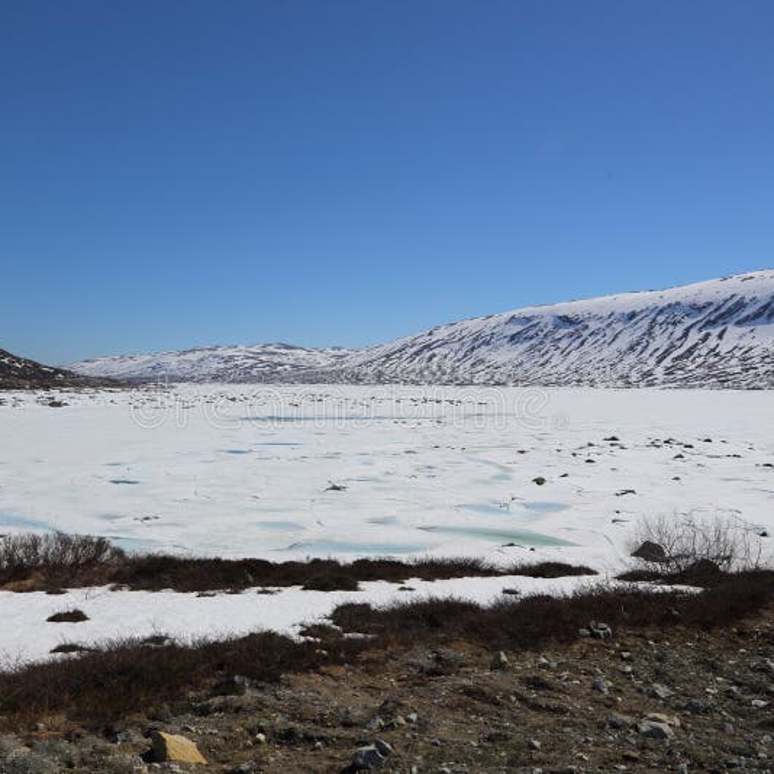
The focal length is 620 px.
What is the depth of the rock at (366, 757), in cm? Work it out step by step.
Endpoints: (350, 758), (387, 757)
Actual span ≈ 33.2 cm
Span in pixels = √((387 - 350)² + (758 - 757)²) = 37 px
Depth = focal length · actual span / span in pixels = 620 · 33.2 / 37 = 556.3 cm
